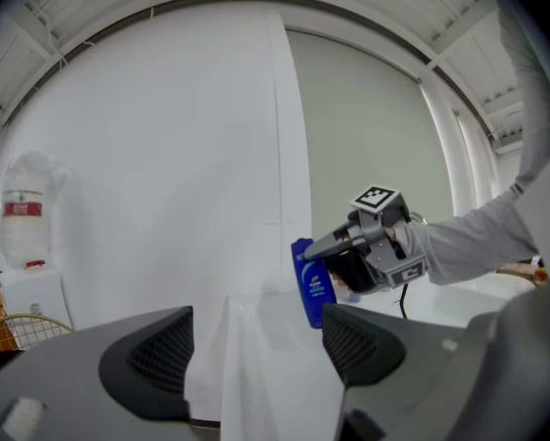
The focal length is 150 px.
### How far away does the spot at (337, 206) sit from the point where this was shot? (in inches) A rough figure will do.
Approximately 26 inches.

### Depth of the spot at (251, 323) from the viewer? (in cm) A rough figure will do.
It's 31 centimetres away.

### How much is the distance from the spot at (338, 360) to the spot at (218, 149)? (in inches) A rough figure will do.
approx 20 inches

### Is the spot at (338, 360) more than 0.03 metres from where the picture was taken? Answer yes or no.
yes

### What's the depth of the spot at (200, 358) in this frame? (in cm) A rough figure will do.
Roughly 36 centimetres.

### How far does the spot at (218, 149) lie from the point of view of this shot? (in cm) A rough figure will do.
Roughly 43 centimetres from the viewpoint.

